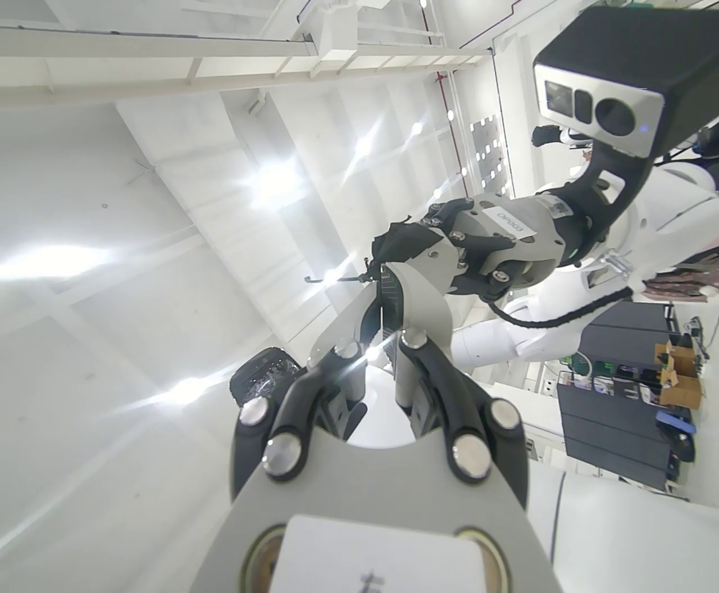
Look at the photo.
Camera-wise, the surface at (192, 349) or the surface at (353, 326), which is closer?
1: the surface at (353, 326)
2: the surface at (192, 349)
1
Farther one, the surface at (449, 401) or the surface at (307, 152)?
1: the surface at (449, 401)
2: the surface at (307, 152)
2
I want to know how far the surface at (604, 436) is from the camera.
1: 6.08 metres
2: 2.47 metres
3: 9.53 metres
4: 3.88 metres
4
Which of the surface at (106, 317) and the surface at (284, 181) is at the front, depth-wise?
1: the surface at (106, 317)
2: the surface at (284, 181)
1
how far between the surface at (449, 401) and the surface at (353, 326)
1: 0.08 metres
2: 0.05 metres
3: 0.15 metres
2
